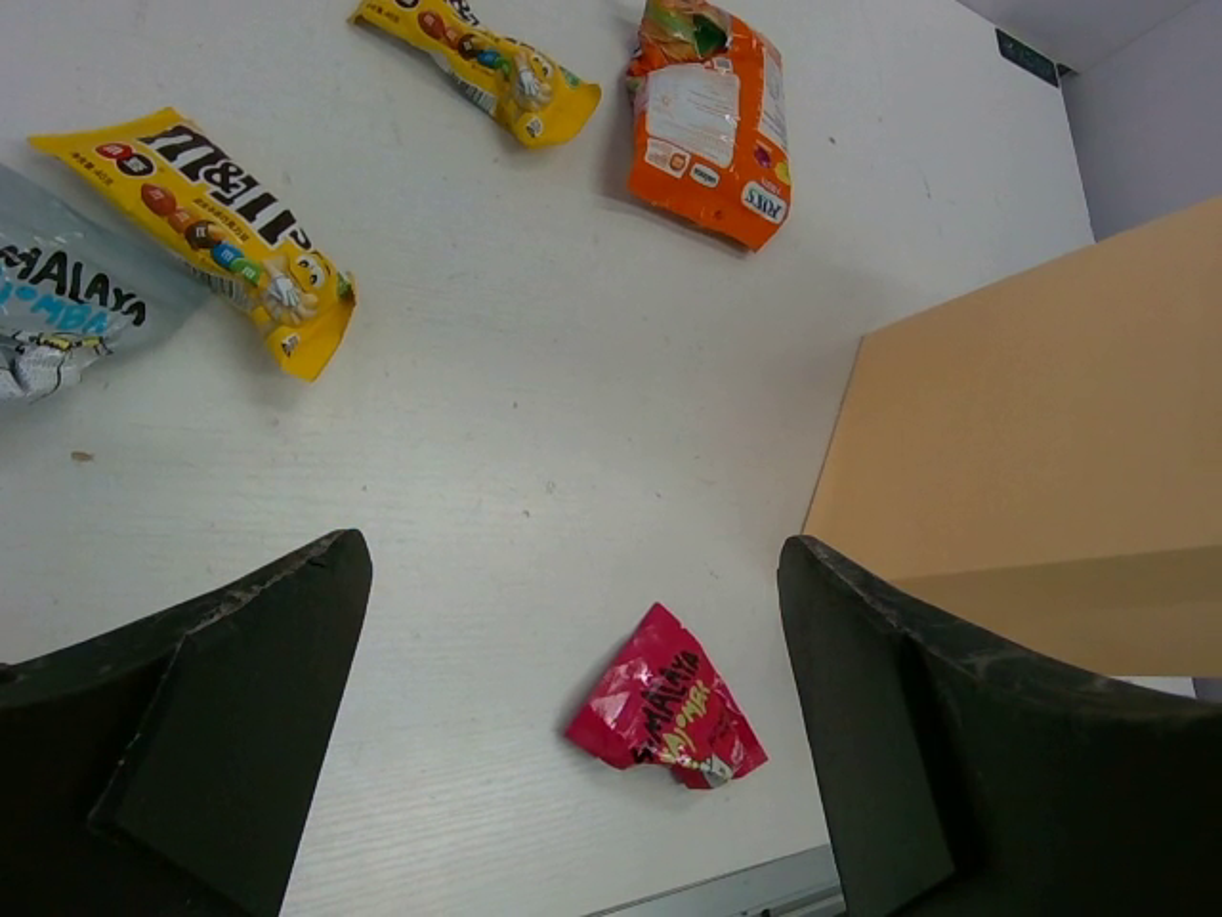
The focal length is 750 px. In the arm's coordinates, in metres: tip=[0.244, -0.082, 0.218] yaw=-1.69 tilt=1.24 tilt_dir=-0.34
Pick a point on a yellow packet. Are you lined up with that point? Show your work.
Yellow packet: at (155, 167)
Going straight down, the gripper lands at: (331, 623)
Error right in the image ~ -0.093 m
Error up in the image ~ 0.168 m
Image right, in the arm's axes = (cos(yaw), sin(yaw)) = (cos(-1.69), sin(-1.69)) = (-0.119, -0.993)
Image up, in the arm's axes = (-sin(yaw), cos(yaw)) = (0.993, -0.119)
Move = error right * image right + error up * image up = -0.093 * (-0.119, -0.993) + 0.168 * (0.993, -0.119) = (0.178, 0.072) m
New position = tip + move = (0.244, -0.082) + (0.178, 0.072) = (0.422, -0.010) m
Length of the move = sqrt(0.178**2 + 0.072**2) = 0.192 m
Lined up (within 0.02 m)? 0.192 >= 0.02, so no
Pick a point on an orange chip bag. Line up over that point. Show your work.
Orange chip bag: at (711, 161)
Going straight down, the gripper lands at: (331, 623)
Error right in the image ~ 0.181 m
Error up in the image ~ 0.274 m
Image right, in the arm's axes = (cos(yaw), sin(yaw)) = (cos(-1.69), sin(-1.69)) = (-0.119, -0.993)
Image up, in the arm's axes = (-sin(yaw), cos(yaw)) = (0.993, -0.119)
Move = error right * image right + error up * image up = 0.181 * (-0.119, -0.993) + 0.274 * (0.993, -0.119) = (0.251, -0.212) m
New position = tip + move = (0.244, -0.082) + (0.251, -0.212) = (0.495, -0.294) m
Length of the move = sqrt(0.251**2 + (-0.212)**2) = 0.329 m
Lined up before the move (within 0.02 m)? 0.329 >= 0.02, so no
